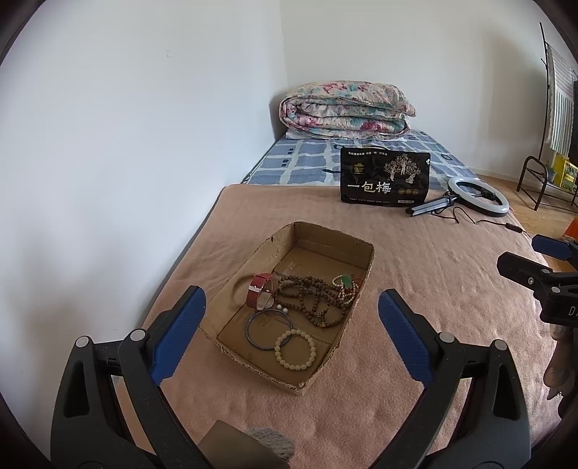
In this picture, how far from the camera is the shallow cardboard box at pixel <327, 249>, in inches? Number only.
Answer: 16.1
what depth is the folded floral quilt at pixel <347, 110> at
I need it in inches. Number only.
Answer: 40.5
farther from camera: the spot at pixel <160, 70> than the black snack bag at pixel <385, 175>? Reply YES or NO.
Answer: NO
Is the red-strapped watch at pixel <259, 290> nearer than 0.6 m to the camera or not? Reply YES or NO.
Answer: YES
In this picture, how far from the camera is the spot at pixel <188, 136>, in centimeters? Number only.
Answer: 46.6
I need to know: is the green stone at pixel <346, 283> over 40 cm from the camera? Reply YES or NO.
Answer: NO
